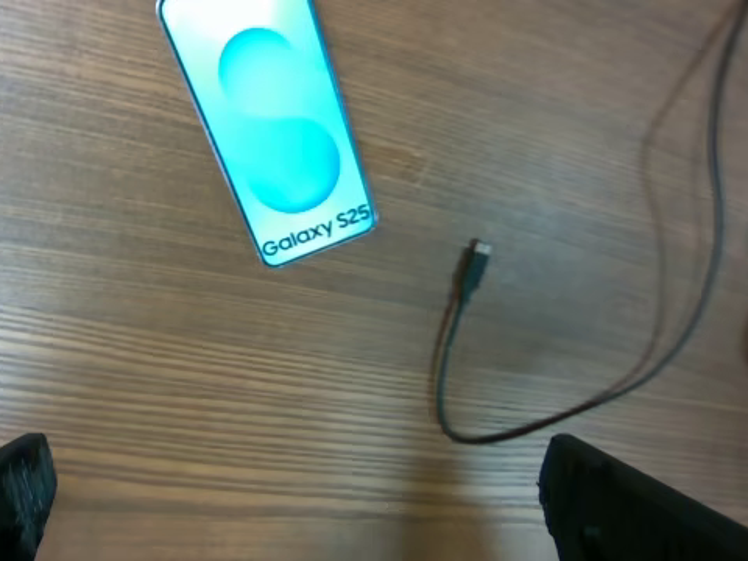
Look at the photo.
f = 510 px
**how much distance between gripper fingers and the phone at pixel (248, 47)
Reply in plain English.**
Straight-line range from the fingertips to the phone: 20.7 cm.

